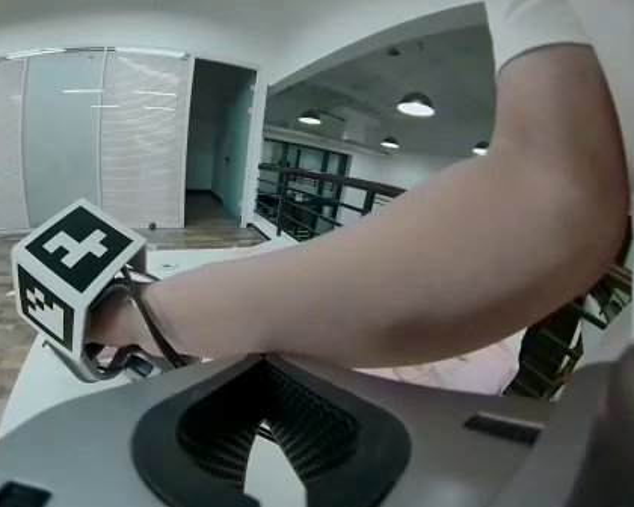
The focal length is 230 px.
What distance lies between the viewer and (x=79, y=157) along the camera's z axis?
1.543 m

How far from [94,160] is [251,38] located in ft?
8.054

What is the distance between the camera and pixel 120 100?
1569 millimetres

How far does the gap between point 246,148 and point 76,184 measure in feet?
7.400

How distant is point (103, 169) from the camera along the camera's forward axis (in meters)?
1.797

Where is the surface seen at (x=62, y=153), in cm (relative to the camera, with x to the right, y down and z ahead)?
(-277.9, -115.5, 138.6)

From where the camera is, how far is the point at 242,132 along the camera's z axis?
2.732 metres

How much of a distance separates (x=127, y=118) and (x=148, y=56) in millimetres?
766

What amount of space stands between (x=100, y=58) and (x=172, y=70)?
0.858 meters

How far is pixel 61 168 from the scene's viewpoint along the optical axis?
4.731 feet

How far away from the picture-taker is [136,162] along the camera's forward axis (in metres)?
2.017

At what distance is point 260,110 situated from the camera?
2.559m

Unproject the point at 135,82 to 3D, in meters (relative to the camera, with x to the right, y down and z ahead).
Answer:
(-1.889, -1.937, 1.577)

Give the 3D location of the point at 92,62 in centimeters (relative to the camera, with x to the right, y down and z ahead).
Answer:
(-222.8, -208.9, 116.0)

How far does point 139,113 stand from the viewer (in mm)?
1783

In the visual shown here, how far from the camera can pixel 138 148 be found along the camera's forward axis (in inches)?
77.04
